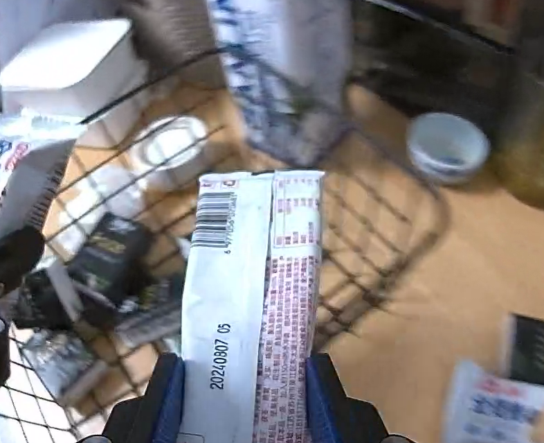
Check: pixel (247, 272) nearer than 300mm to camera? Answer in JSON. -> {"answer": true}
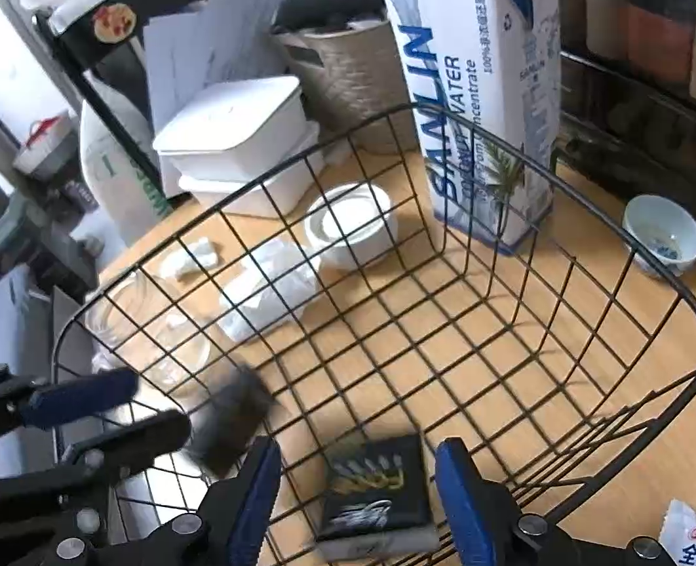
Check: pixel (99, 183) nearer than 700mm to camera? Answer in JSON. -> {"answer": true}
